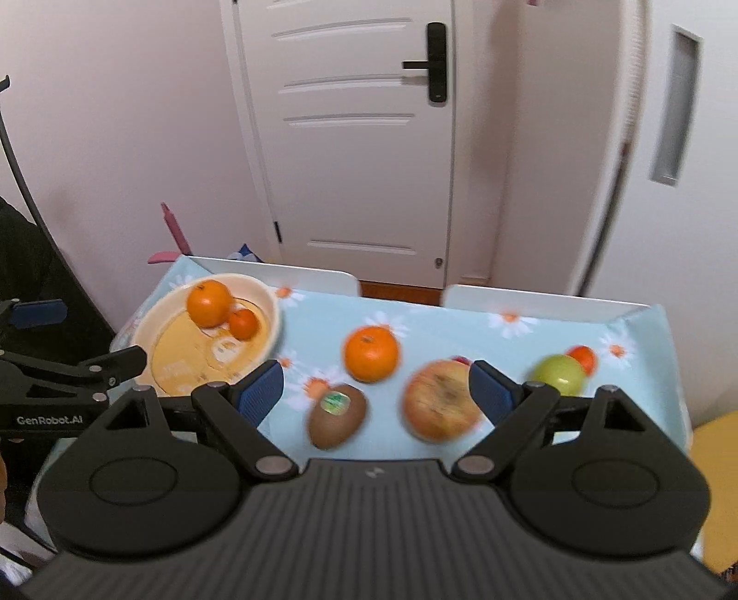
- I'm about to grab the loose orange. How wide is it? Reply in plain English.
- About 5.7 cm across.
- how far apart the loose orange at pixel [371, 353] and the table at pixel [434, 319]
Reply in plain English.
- Just about 11.0 cm.
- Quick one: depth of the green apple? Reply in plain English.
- It's roughly 27.7 cm from the lens.
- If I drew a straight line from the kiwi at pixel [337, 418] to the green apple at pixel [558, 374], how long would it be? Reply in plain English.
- Around 20.4 cm.
